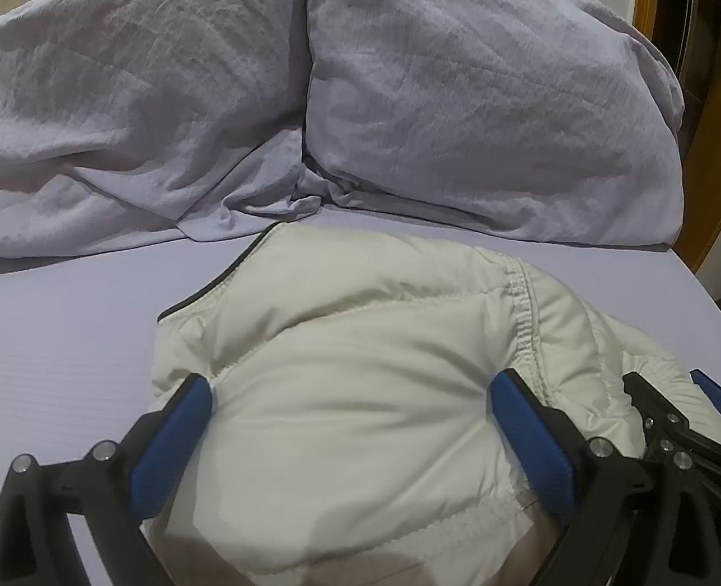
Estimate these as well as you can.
**Question:** Work out how far the spot at (576, 228) is from the camera's viewpoint. In meters, please.
**Answer:** 0.328 m

**Question:** Could you estimate how far the cream puffer jacket @ (354, 395) is from the camera? In meters, please.
**Answer:** 0.096 m

**Question:** What is the Euclidean distance between the cream puffer jacket @ (354, 395) and the spot at (454, 55)? In meters, please.
**Answer:** 0.276 m

**Question:** From the camera's point of view, which is nearer: the spot at (472, 71) or the spot at (256, 130)?
**Answer:** the spot at (472, 71)

**Question:** What is the range offset of the spot at (544, 73) behind the spot at (585, 402)? In meters, please.
**Answer:** 0.130 m

**Question:** For the log: distance between the spot at (472, 71) and the spot at (181, 266)? In meters, please.
**Answer:** 0.302 m

**Question:** Which is the more faraway one, the spot at (454, 55) or the spot at (181, 266)?
**Answer:** the spot at (181, 266)

